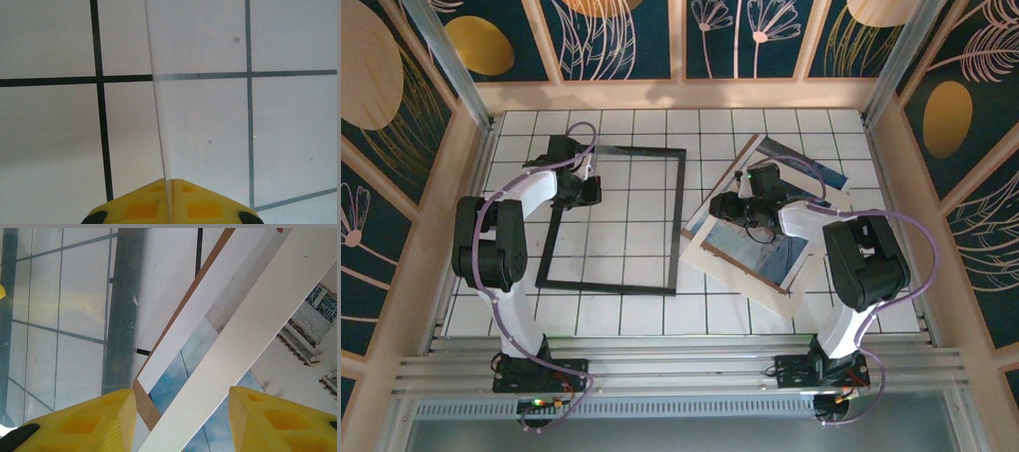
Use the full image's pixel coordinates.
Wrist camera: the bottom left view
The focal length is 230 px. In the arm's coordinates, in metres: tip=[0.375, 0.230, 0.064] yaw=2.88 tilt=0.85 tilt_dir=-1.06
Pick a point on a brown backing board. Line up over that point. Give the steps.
Brown backing board: pixel (222, 245)
Spot straight below the gripper: (235, 381)
Gap right in the picture: about -0.002 m
Gap up in the picture: about 0.081 m
Picture right, in the arm's axes = (cos(yaw), sin(yaw)) = (cos(2.88), sin(2.88)) = (-0.966, 0.259)
Picture up, in the arm's axes = (-sin(yaw), cos(yaw)) = (-0.259, -0.966)
Move = gap right * picture right + gap up * picture up = -0.002 * (-0.966, 0.259) + 0.081 * (-0.259, -0.966) = (-0.019, -0.079) m
Target = tip + move = (0.375, 0.230) + (-0.019, -0.079) = (0.356, 0.151) m
Length of the move = sqrt((-0.019)^2 + (-0.079)^2) = 0.081 m
Lined up before moving (within 0.02 m)? 0.081 >= 0.02, so no
